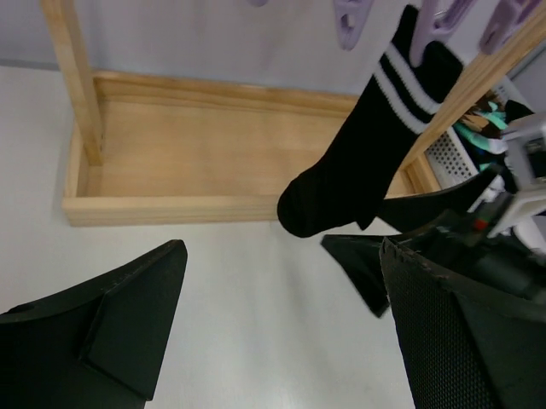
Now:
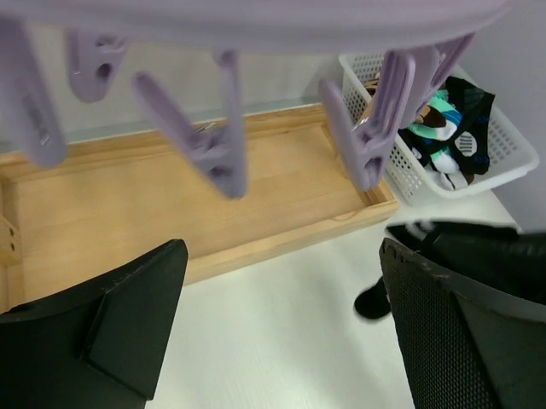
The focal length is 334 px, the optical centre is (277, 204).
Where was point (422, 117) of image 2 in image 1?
[480, 127]
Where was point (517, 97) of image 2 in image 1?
out of view
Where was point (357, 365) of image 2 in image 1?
[381, 332]
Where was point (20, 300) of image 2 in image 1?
[95, 195]
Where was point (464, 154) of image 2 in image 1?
[512, 173]
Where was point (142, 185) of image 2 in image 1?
[214, 129]
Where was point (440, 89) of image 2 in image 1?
[498, 110]
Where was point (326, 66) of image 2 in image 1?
hidden
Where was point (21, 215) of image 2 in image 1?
[108, 127]
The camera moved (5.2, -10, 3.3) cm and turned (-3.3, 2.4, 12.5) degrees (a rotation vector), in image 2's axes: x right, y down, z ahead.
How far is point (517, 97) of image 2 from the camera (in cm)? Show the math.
In image 1: out of view, so can't triangulate
Depth ≈ 63.4 cm
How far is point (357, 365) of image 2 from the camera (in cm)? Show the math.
In image 1: (381, 332)
Lens distortion: small
With the camera's turn undone = (381, 332) rotated by (3.3, -2.4, -12.5) degrees = (387, 286)
Disparity in y = 286 − 365 = -79 px
Pixels from centre = 286 − 204 = 82 px
Depth = (focal length × move down − pixels from centre × move ahead) / disparity = (334 × (-10) − 82 × 3.3) / (-79) = (-3340 − 270.6) / (-79) = -3610.6 / (-79) = 45.7 cm
